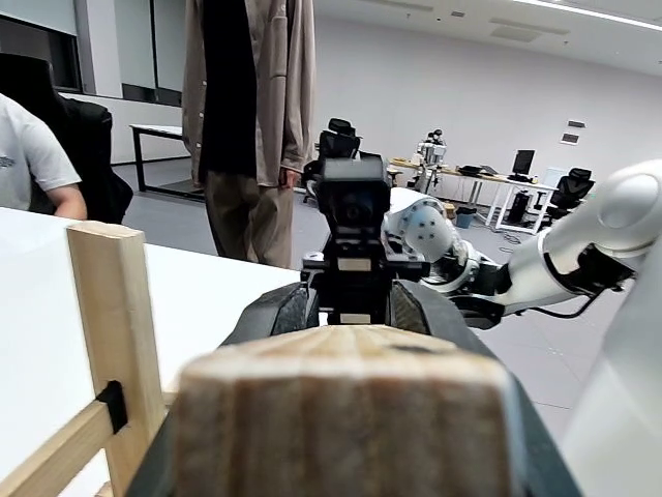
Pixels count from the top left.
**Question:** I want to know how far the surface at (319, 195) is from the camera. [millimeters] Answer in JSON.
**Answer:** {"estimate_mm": 191}

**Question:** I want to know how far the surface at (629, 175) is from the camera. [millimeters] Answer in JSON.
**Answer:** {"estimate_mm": 264}

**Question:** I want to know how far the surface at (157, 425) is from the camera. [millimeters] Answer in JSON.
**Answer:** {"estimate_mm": 212}

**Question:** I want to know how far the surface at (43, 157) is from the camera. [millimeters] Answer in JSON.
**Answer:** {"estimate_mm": 914}

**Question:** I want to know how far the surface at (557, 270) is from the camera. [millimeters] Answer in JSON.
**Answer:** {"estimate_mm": 327}

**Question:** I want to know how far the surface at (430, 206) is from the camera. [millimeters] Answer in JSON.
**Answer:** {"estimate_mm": 354}

